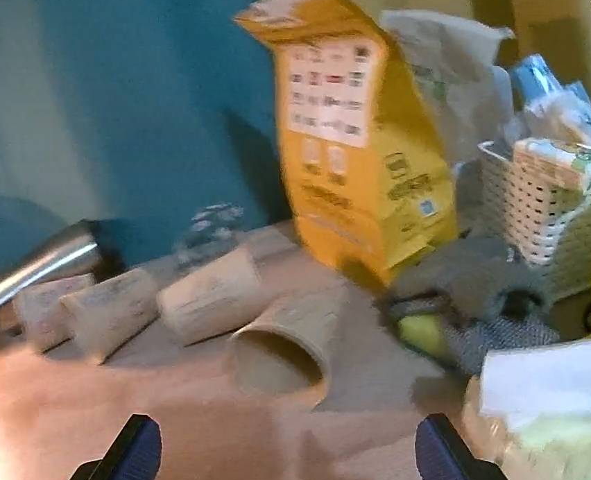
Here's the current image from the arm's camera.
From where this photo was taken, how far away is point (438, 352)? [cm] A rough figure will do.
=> Its depth is about 28 cm.
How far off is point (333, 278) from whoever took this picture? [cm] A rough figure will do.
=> About 41 cm.
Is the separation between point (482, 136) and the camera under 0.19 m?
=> No.
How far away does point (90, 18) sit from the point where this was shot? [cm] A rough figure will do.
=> It's 39 cm away.
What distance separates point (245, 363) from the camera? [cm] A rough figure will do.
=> 29 cm.
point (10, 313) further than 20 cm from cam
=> Yes.
